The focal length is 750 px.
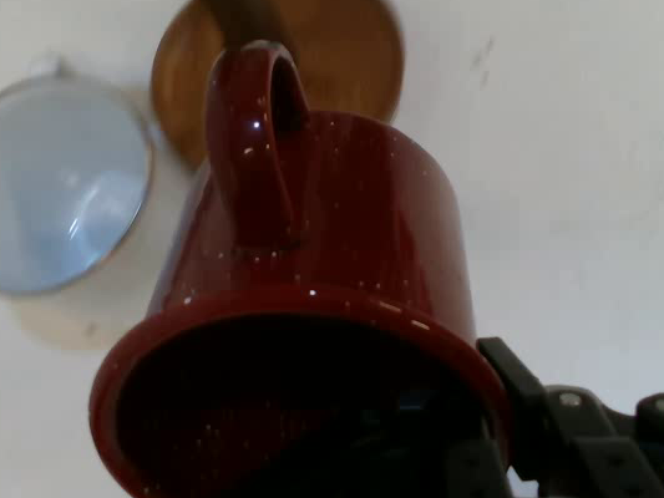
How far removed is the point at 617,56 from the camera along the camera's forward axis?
15.75 inches

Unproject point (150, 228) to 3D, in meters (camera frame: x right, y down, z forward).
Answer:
(-0.102, -0.012, 0.425)

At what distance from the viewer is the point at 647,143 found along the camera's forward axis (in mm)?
383

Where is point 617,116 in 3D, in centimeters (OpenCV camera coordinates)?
(14.7, -6.9, 39.0)

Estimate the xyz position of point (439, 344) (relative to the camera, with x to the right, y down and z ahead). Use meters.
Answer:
(0.019, 0.017, 0.134)

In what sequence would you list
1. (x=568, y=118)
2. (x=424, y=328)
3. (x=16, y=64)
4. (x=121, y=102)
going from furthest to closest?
(x=16, y=64)
(x=568, y=118)
(x=121, y=102)
(x=424, y=328)

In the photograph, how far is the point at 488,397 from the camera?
5.62 inches

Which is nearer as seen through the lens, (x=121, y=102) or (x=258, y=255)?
(x=258, y=255)

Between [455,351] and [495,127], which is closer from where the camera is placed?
[455,351]

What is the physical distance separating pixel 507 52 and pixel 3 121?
10.45 inches

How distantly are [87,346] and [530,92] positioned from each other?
0.906ft

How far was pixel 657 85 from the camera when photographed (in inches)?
15.38

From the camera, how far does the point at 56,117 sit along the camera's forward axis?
385 mm

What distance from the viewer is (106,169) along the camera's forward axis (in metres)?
0.436

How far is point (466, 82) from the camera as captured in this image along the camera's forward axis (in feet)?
1.361

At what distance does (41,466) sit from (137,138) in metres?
0.179

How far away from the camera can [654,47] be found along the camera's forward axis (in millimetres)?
397

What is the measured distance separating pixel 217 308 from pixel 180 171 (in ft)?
1.035

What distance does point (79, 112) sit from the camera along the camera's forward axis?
380mm

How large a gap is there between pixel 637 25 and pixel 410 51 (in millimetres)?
121

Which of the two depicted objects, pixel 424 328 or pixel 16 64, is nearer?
pixel 424 328

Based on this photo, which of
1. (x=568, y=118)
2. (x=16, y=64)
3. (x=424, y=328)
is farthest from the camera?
(x=16, y=64)

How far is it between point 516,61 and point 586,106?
4.6cm
